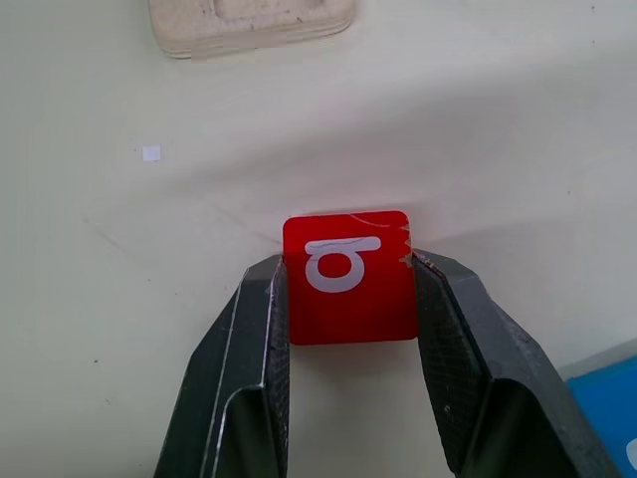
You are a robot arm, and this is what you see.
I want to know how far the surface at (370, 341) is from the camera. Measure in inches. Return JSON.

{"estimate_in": 3.6}

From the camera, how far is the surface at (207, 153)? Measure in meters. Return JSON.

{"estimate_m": 0.111}

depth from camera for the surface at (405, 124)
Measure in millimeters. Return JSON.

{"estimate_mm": 112}

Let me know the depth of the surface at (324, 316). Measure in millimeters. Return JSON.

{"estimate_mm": 92}

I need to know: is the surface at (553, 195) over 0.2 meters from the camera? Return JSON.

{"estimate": false}

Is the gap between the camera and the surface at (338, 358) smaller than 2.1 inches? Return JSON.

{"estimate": false}

